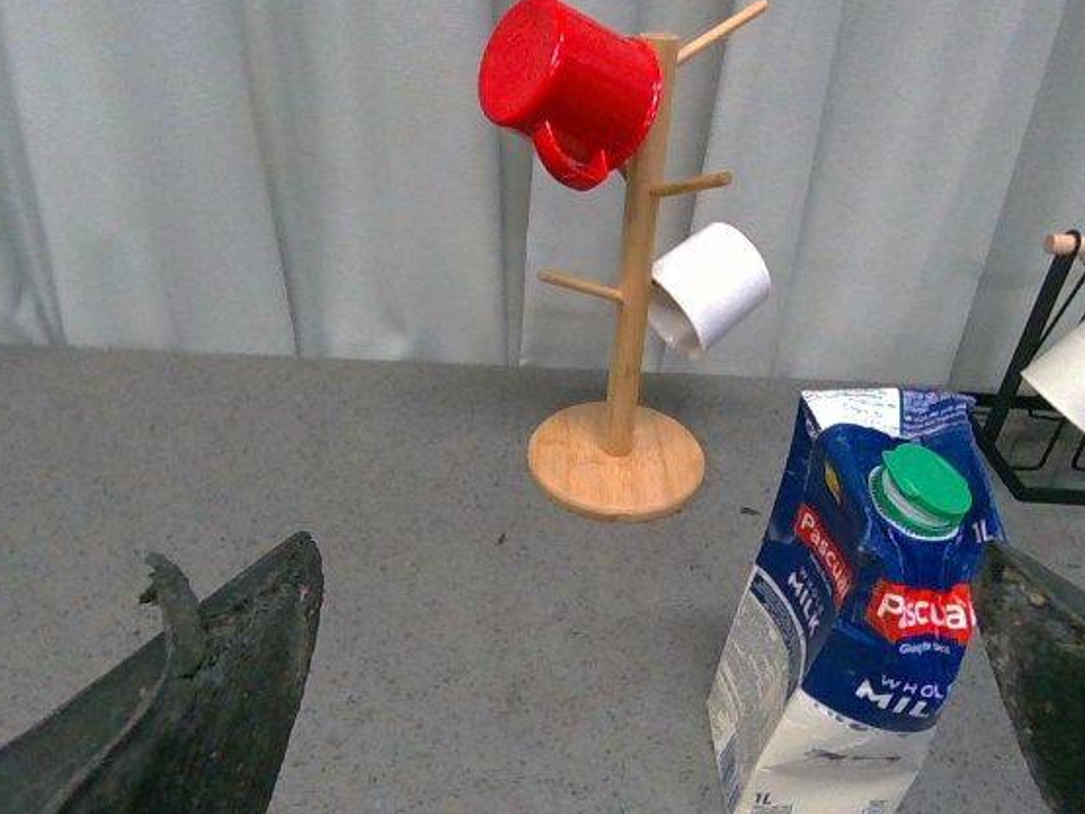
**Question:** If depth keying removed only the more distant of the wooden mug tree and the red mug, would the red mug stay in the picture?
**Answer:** Yes

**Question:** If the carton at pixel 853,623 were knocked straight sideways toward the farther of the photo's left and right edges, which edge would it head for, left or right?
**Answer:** Left

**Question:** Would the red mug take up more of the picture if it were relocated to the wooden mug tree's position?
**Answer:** No

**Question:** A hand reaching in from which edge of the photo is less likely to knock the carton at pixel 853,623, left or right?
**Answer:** Left

